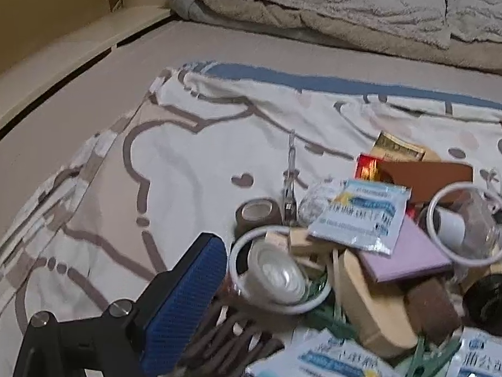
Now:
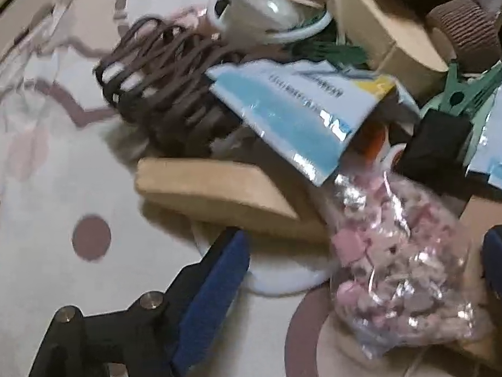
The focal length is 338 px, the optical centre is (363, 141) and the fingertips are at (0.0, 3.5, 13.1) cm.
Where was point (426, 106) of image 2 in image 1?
[397, 369]
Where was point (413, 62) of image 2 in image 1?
[390, 344]
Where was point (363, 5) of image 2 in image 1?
[357, 292]
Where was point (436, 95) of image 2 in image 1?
[406, 358]
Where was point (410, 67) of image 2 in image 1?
[389, 345]
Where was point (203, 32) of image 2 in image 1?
[230, 295]
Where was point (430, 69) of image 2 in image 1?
[403, 347]
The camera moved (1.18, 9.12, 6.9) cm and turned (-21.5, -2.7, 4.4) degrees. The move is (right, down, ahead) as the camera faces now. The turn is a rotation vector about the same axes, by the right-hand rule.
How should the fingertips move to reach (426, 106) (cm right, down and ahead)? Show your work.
Match in image 1: (397, 369)
Lens distortion: too large to triangulate
Estimated depth ≈ 17.1 cm
Right of the camera = (x - centre x) × depth / focal length = (426 - 363) × 17.1 / 338 = 3.2 cm
Down from the camera = (y - centre y) × depth / focal length = (106 - 141) × 17.1 / 338 = -1.8 cm
From the fingertips = (right, down, depth) - fingertips = (3.2, -1.8, 17.1) - (0.0, 3.5, 13.1) = (3.2, -5.3, 4.0) cm
Between the fingers? no
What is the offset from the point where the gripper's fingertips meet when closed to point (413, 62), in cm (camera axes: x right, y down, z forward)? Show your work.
Match in image 1: (390, 344)
Lens distortion: too large to triangulate
Estimated depth ≈ 16.1 cm
Right of the camera = (x - centre x) × depth / focal length = (413 - 363) × 16.1 / 338 = 2.4 cm
Down from the camera = (y - centre y) × depth / focal length = (62 - 141) × 16.1 / 338 = -3.8 cm
From the fingertips = (right, down, depth) - fingertips = (2.4, -3.8, 16.1) - (0.0, 3.5, 13.1) = (2.4, -7.3, 3.0) cm
Between the fingers? no
